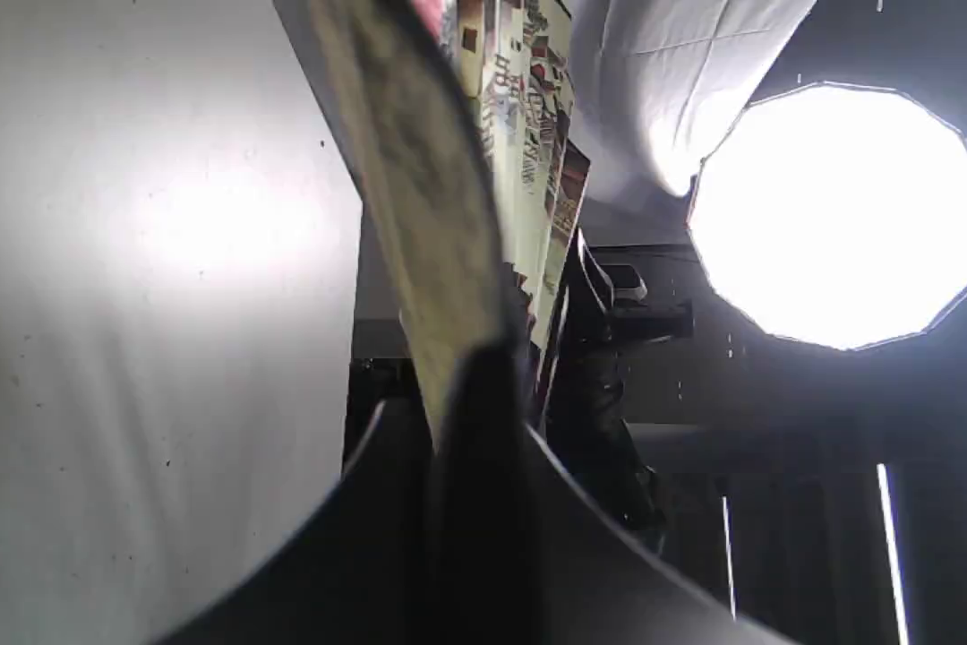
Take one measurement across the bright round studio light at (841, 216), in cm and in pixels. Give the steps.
True size ~ 89.9 cm
Edges: (826, 346), (857, 85)
Size in the image = sqrt((857 - 826)**2 + (346 - 85)**2) = 263 px
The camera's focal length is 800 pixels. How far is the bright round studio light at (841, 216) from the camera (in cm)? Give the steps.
Depth = focal length * true size / size in the image = 800 * 89.9 / 263 = 273.5 cm
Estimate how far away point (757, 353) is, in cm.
490.8
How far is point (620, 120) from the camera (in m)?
2.40
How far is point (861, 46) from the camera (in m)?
3.19
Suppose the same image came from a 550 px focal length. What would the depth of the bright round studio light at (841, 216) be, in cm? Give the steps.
Depth = focal length * true size / size in the image = 550 * 89.9 / 263 = 188.0 cm
